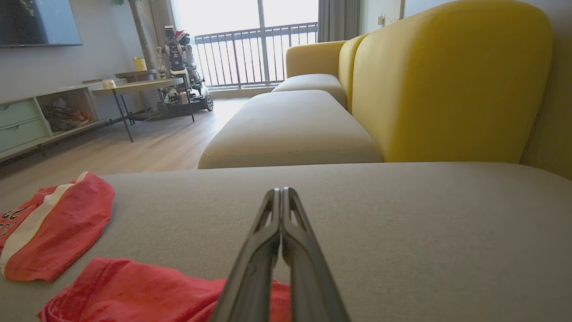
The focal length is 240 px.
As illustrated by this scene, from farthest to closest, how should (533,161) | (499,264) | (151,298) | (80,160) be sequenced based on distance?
(80,160) > (533,161) > (499,264) > (151,298)

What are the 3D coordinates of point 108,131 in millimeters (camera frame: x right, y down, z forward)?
(-1934, -317, 2572)

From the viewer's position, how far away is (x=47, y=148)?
7.118 ft

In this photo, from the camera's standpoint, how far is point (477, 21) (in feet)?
1.733

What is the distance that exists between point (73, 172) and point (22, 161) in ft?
2.657

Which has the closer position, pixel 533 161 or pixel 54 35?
pixel 533 161

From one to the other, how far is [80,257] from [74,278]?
0.036 m

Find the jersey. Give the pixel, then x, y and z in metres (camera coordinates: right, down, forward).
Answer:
[37, 223], at (-0.349, 0.087, 0.313)

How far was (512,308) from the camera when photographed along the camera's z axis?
201 mm

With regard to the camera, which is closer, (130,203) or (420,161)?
(130,203)

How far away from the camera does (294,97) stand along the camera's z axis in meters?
1.437

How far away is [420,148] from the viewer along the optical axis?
0.648 meters

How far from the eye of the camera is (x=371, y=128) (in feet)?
3.102

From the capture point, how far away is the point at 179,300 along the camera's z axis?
0.624ft

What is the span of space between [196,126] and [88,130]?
1261 mm

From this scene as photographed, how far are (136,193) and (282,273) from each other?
13.39 inches

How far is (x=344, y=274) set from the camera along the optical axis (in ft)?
0.797

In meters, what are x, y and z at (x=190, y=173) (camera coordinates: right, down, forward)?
(-0.208, 0.027, 0.520)
